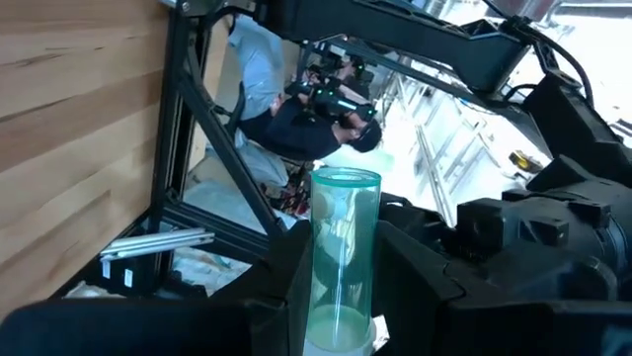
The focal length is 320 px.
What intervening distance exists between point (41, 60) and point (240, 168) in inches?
9.45

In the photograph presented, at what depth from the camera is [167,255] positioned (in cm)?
59.4

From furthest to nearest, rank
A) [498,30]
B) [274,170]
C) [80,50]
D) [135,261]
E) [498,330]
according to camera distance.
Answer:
[274,170] > [135,261] > [498,30] > [80,50] > [498,330]

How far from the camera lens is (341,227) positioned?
3.89 inches

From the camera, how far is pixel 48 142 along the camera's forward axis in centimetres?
26.4

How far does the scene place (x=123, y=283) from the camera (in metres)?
0.580

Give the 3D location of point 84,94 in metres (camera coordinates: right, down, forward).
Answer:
(-0.208, -0.077, 0.282)

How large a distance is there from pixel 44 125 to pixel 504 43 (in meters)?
0.450

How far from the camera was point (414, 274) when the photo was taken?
7.1cm

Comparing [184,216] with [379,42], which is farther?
[184,216]

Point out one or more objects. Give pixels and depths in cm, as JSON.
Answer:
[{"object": "green bottle", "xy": [341, 259], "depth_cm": 10.0}]

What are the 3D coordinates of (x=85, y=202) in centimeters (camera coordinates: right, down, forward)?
(-25.0, 2.3, 34.0)

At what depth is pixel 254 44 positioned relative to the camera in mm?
1672

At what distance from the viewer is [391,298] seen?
0.084 metres

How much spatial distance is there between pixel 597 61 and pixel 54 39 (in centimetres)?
360.6

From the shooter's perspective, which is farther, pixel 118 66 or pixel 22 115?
pixel 118 66

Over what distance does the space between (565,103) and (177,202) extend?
513 mm

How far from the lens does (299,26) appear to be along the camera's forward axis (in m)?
0.335
